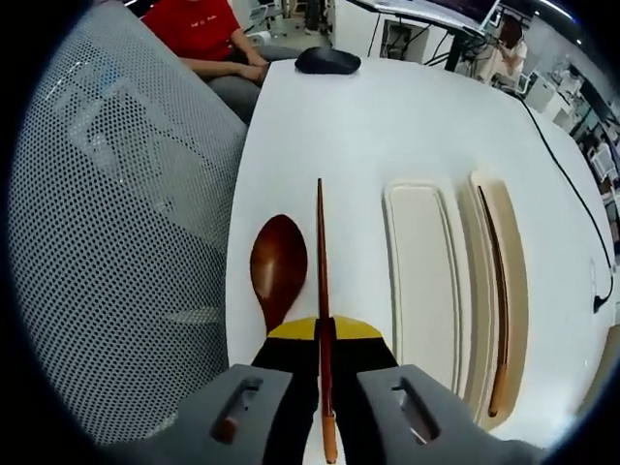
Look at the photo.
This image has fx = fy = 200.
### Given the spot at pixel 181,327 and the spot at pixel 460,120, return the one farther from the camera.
the spot at pixel 460,120

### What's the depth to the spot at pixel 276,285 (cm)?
about 12.9 cm

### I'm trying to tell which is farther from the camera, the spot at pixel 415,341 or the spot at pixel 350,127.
the spot at pixel 350,127

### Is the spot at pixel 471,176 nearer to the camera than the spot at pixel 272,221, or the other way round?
the spot at pixel 272,221

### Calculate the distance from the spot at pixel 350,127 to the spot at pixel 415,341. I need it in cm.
about 20.4 cm

